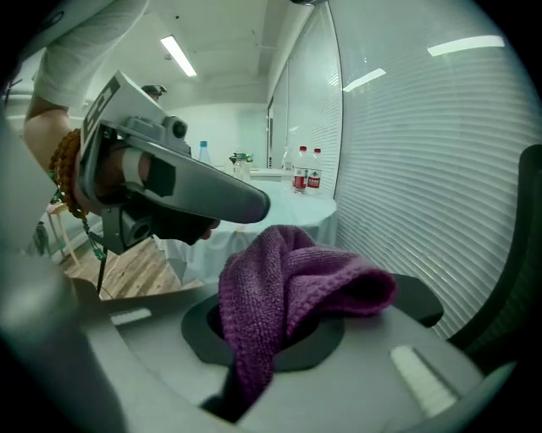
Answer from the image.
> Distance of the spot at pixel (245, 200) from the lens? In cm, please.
About 7.7 centimetres.
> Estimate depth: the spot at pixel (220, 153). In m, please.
About 3.317 metres.
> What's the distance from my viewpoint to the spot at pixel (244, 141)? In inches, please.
About 129.4 inches.
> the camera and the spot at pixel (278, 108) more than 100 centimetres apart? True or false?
True.
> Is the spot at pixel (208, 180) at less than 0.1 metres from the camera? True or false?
True.
